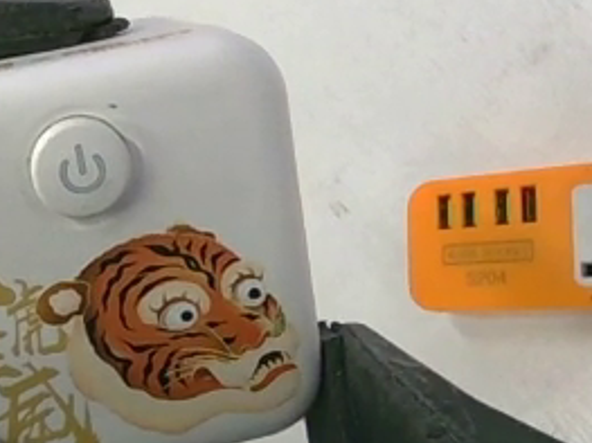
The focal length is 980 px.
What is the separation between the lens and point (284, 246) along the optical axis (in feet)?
0.43

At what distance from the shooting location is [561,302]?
1.143 ft

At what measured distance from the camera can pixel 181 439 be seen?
0.425 ft

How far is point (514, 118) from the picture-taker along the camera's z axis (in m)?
0.40

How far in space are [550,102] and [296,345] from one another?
0.28 m

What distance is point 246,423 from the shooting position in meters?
0.13

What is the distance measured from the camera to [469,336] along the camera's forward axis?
0.40 m

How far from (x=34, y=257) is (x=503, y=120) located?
30.6cm

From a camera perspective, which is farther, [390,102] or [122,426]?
[390,102]

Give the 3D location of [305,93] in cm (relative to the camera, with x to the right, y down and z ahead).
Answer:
(0.3, -5.9, 45.7)

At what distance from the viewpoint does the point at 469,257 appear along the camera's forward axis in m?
0.37

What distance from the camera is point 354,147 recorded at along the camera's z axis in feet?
1.44

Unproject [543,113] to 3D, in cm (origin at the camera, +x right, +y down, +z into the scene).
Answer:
(9.2, -4.1, 39.2)

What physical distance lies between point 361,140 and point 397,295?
0.07 m

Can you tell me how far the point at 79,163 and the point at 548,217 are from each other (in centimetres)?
26.1

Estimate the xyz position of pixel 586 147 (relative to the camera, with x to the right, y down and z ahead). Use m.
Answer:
(0.104, -0.027, 0.381)

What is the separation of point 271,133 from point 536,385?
0.912ft

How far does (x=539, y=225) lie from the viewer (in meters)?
0.35

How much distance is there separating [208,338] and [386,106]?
314 mm
